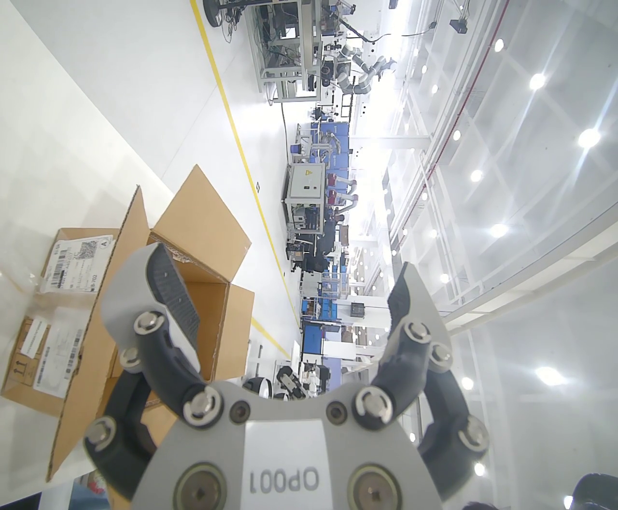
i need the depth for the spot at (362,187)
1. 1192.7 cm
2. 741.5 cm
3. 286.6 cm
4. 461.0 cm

2

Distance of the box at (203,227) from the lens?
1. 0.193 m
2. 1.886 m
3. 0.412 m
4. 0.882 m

3

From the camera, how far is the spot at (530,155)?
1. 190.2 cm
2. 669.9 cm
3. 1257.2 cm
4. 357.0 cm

4

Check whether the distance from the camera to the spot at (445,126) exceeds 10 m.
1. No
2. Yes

1

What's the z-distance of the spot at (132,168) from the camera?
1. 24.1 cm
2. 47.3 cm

2

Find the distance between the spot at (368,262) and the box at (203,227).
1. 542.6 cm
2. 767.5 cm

2

